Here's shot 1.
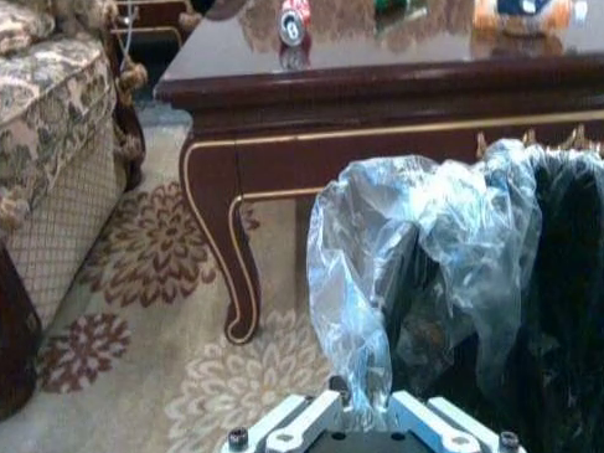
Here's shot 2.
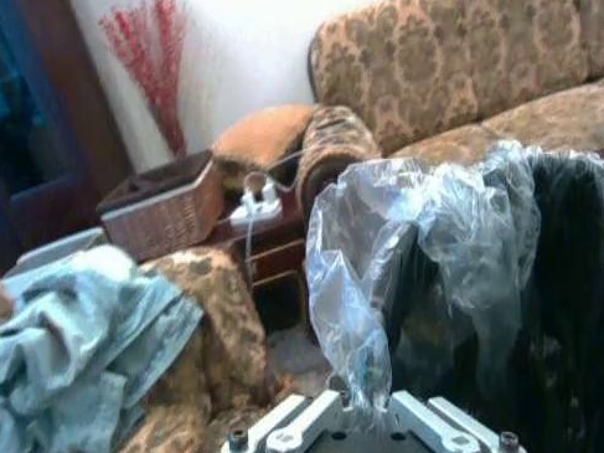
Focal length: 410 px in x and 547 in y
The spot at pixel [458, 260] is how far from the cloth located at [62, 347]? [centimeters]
90.4 cm
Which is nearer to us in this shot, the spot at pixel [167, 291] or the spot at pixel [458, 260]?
The spot at pixel [458, 260]
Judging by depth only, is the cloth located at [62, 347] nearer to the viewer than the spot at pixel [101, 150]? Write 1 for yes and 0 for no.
1
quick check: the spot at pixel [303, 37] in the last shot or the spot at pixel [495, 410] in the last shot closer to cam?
The spot at pixel [495, 410] in the last shot
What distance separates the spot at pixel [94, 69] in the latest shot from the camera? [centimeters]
225.5 cm
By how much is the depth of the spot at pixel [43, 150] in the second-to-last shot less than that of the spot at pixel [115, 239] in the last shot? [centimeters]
70.2 cm
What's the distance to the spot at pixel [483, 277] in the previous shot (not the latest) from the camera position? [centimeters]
18.9 cm
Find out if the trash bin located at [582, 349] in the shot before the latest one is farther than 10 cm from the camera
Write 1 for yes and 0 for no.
1
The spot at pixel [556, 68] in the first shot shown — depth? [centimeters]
73.3 cm
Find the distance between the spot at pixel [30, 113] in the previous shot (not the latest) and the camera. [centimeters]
95.6 cm
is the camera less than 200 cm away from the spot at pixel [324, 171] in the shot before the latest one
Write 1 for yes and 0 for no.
1
